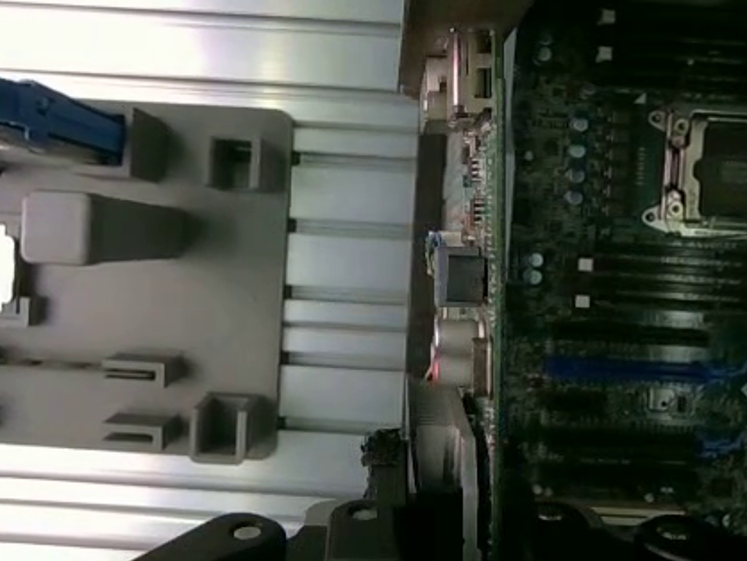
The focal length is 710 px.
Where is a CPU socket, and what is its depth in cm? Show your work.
Position in the image: (737, 161)
Edge pixels: (730, 238), (738, 106)
Size in pixels = sqrt((738 - 730)^2 + (238 - 106)^2) = 132 px
Real size: about 7.5 cm
Depth = focal length * real size / size in pixels = 710 * 7.5 / 132 = 40.3 cm
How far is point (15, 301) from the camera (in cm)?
40.2
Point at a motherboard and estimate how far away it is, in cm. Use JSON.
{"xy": [733, 308], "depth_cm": 40.0}
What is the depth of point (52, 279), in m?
0.415
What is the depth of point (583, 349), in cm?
40.1
